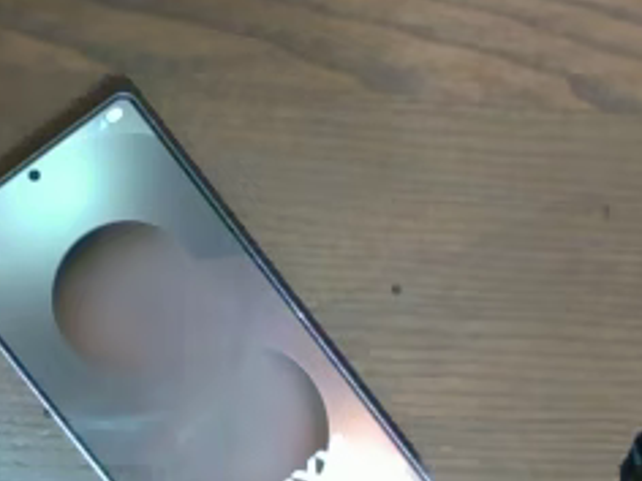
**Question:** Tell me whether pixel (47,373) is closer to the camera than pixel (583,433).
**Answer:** yes

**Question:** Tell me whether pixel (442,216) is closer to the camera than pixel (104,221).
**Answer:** no

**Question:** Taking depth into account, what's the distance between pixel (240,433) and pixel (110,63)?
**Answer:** Estimated: 12.5 cm.

